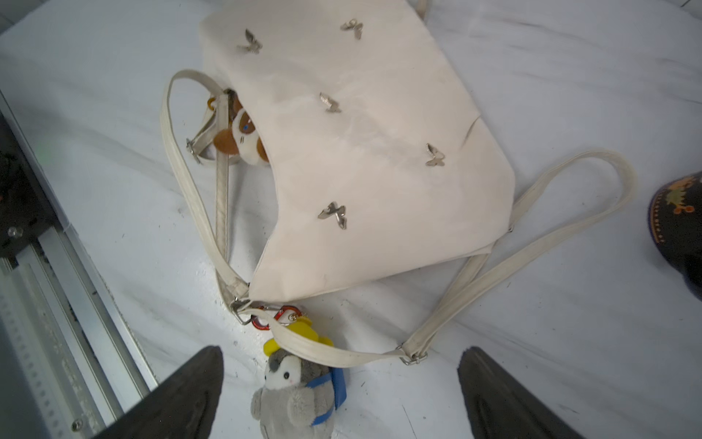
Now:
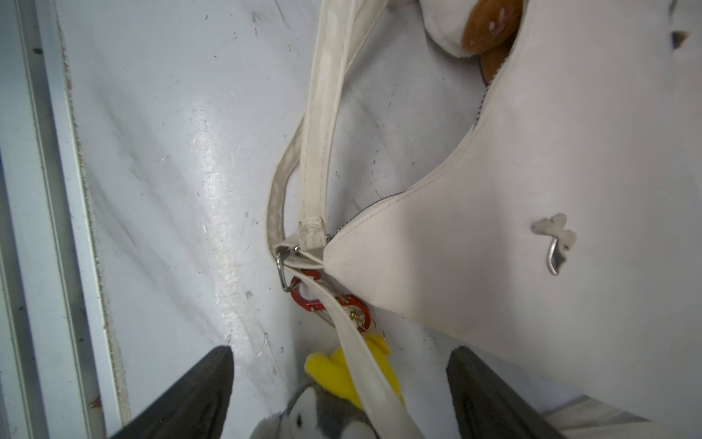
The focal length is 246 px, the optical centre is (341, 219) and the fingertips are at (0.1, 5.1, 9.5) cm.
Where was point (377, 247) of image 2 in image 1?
[274, 270]
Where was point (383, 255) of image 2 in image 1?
[279, 272]
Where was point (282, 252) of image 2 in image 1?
[234, 306]
